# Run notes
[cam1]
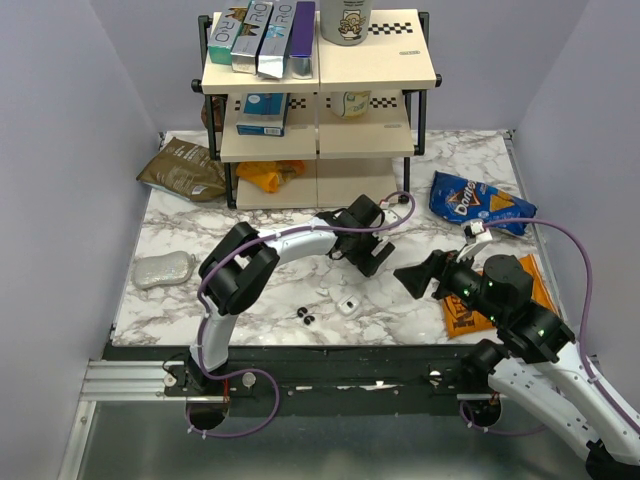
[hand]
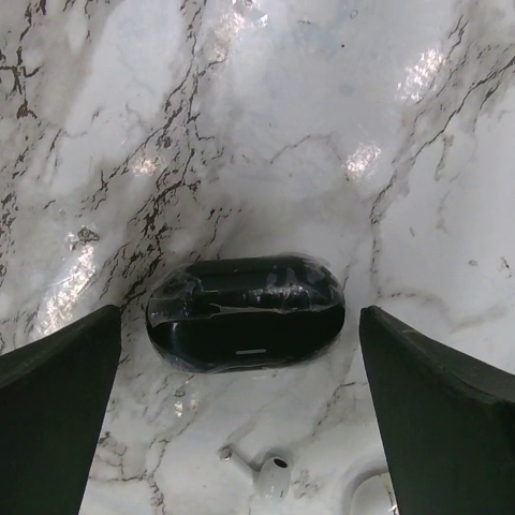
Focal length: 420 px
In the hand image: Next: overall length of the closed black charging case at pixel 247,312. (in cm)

approximately 6.5 cm

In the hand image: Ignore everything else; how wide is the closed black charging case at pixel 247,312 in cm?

approximately 3.7 cm

